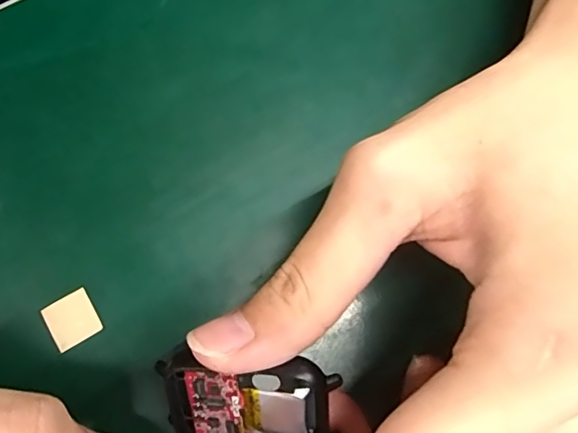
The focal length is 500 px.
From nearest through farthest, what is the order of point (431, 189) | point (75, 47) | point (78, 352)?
1. point (431, 189)
2. point (78, 352)
3. point (75, 47)

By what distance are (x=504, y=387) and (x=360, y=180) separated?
53mm

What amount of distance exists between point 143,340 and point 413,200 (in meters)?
0.093

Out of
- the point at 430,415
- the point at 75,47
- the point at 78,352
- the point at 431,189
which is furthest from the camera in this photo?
the point at 75,47

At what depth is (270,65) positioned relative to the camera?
0.184 metres

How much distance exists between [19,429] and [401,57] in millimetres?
167

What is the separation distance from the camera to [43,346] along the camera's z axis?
0.150 metres

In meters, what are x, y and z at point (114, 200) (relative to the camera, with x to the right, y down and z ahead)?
(-0.059, -0.006, 0.164)

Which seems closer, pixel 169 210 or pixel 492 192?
pixel 492 192

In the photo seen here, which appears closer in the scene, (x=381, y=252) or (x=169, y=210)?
(x=381, y=252)

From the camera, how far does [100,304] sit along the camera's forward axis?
0.513 feet

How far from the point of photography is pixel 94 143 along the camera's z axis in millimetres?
167

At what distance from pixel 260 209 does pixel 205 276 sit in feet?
0.095

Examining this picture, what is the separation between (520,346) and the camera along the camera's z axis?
0.318 feet

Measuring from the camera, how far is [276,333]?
0.122 metres

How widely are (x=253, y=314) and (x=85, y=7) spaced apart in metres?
0.134

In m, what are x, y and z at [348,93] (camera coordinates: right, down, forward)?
(0.021, -0.044, 0.184)

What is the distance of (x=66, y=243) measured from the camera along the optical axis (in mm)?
160

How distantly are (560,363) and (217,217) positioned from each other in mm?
104

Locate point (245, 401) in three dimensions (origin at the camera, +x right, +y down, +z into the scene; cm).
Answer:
(-1.2, 5.1, 13.5)

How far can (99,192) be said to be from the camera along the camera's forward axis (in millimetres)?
165

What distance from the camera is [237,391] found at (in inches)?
5.29

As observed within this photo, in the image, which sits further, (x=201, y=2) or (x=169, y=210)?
(x=201, y=2)
